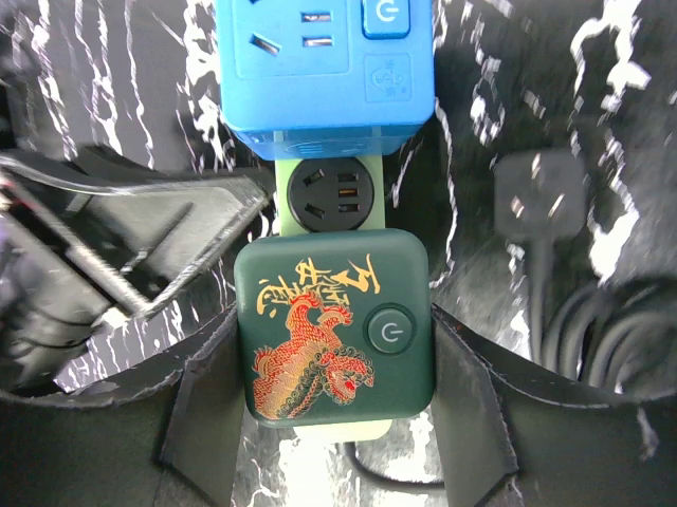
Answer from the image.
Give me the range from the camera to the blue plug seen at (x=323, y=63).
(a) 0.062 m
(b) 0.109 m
b
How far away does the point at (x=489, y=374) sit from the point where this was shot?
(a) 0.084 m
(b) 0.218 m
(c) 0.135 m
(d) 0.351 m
a
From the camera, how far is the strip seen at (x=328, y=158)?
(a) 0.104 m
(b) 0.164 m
b
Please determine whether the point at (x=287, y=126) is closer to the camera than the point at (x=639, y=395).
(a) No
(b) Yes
b
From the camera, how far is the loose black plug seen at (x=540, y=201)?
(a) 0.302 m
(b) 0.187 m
b
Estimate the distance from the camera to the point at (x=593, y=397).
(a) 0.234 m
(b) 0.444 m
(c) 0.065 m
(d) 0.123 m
c
